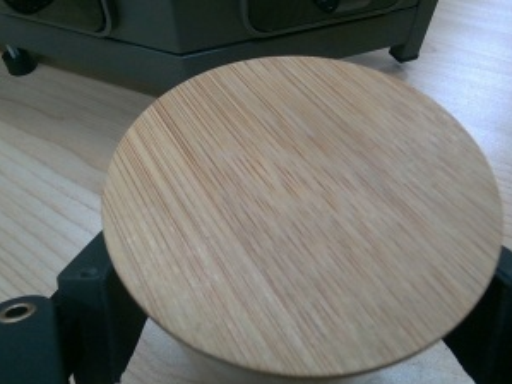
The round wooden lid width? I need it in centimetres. 6.9
